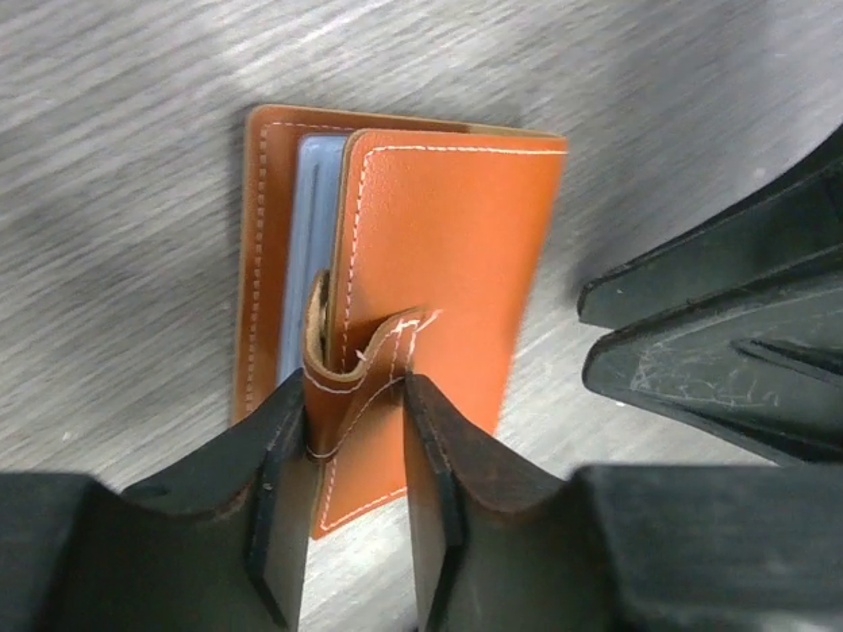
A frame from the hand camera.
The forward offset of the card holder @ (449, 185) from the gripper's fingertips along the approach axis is 2 cm.
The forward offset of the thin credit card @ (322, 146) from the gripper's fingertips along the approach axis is 3 cm.
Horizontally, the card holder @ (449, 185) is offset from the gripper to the right.
